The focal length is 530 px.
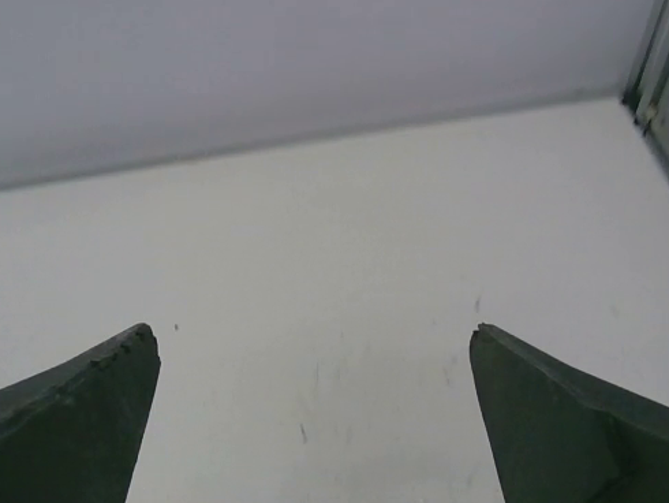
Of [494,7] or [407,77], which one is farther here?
[407,77]

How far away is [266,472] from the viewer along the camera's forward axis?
328 mm

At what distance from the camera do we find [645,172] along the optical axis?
432 mm

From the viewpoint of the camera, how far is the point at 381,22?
0.462 m

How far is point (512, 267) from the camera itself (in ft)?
1.299

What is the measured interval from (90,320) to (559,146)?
42.2 cm

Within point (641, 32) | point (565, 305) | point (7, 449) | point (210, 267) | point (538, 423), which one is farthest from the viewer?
point (641, 32)

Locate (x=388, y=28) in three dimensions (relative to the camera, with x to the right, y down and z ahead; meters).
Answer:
(0.046, -0.192, 0.466)

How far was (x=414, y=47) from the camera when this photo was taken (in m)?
0.480

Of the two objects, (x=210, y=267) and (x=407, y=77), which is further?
(x=407, y=77)

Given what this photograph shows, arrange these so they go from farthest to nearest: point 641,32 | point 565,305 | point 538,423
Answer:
point 641,32
point 565,305
point 538,423

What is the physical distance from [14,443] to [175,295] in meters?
0.362

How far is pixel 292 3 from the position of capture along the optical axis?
445 mm

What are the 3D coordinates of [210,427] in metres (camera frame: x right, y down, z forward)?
(-0.084, 0.119, 0.353)

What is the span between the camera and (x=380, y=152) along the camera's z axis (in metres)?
0.498

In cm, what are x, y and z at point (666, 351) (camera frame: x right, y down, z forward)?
(21.1, 6.4, 33.7)

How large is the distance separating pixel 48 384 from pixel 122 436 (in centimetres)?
3.0

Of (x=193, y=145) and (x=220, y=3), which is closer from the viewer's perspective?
(x=220, y=3)

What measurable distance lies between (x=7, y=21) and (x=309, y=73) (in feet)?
0.852

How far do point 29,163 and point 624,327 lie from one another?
0.579 metres

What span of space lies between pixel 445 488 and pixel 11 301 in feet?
1.282

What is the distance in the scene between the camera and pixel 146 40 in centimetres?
46.4

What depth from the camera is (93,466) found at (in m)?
0.103
